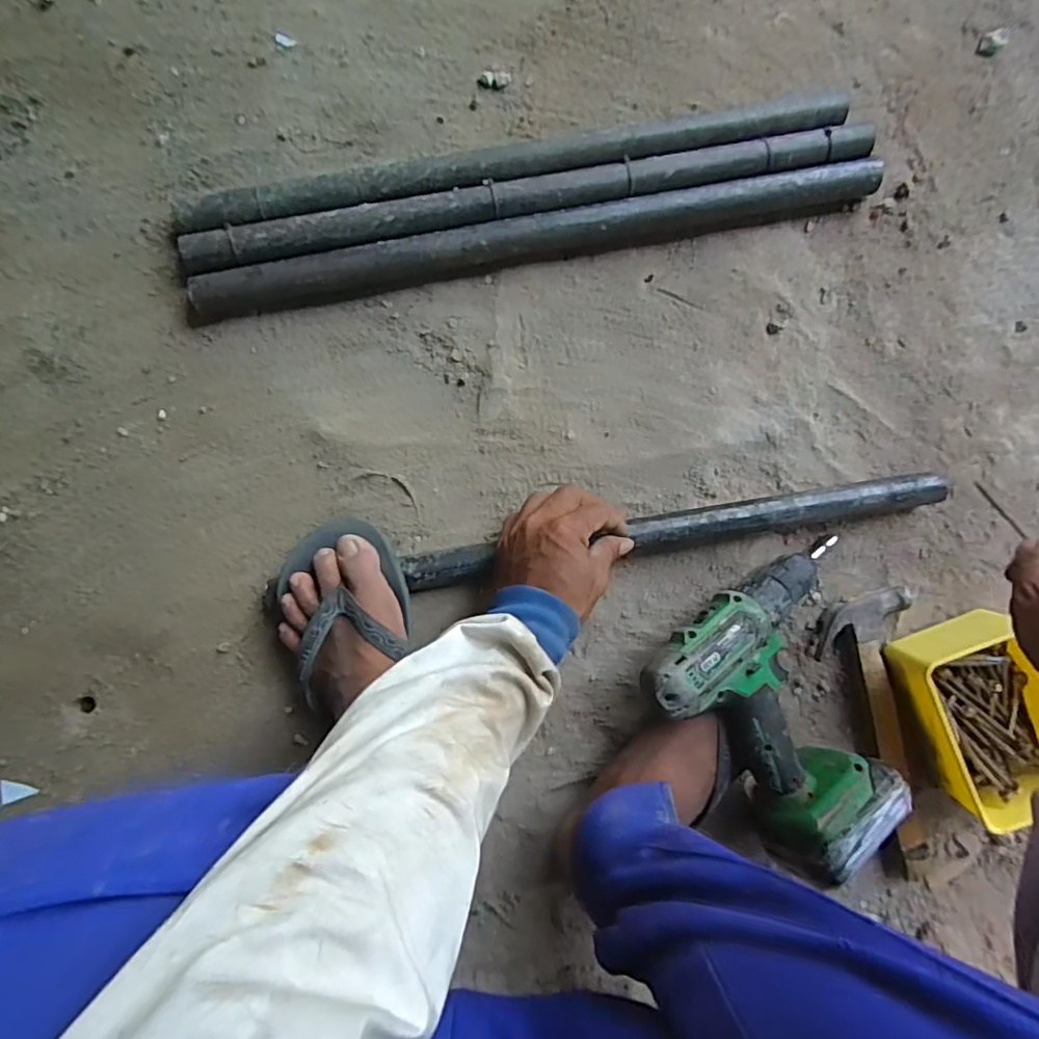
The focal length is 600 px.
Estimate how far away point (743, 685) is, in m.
0.459
